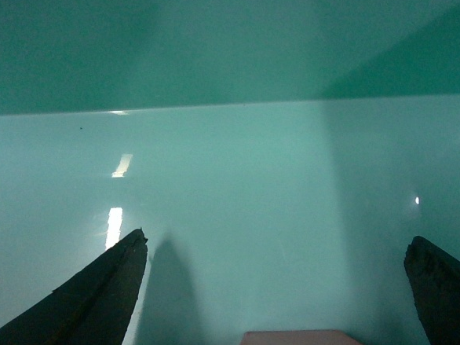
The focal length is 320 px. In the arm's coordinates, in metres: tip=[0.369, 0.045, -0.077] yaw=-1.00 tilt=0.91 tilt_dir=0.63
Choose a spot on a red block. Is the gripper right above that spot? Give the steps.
Red block: at (297, 340)
Going straight down, the gripper lands at: (275, 245)
Error right in the picture ≈ 0.006 m
Error up in the picture ≈ -0.028 m
Picture right, in the arm's axes = (cos(yaw), sin(yaw)) = (cos(-1.00), sin(-1.00)) = (0.540, -0.841)
Picture up, in the arm's axes = (-sin(yaw), cos(yaw)) = (0.841, 0.540)
Move = error right × picture right + error up × picture up = 0.006 × (0.540, -0.841) + (-0.028) × (0.841, 0.540) = (-0.020, -0.020) m
New position = tip + move = (0.369, 0.045) + (-0.020, -0.020) = (0.349, 0.025) m
Length of the move = √((-0.020)² + (-0.020)²) = 0.028 m
Lined up (within 0.02 m)? 0.028 ≥ 0.02, so no
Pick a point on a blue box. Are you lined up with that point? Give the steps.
Blue box: at (242, 46)
Going straight down, the gripper lands at: (275, 245)
Error right in the picture ≈ -0.009 m
Error up in the picture ≈ 0.057 m
Picture right, in the arm's axes = (cos(yaw), sin(yaw)) = (cos(-1.00), sin(-1.00)) = (0.540, -0.841)
Picture up, in the arm's axes = (-sin(yaw), cos(yaw)) = (0.841, 0.540)
Move = error right × picture right + error up × picture up = -0.009 × (0.540, -0.841) + 0.057 × (0.841, 0.540) = (0.043, 0.038) m
New position = tip + move = (0.369, 0.045) + (0.043, 0.038) = (0.412, 0.083) m
Length of the move = √(0.043² + 0.038²) = 0.057 m
Lined up (within 0.02 m)? 0.057 ≥ 0.02, so no
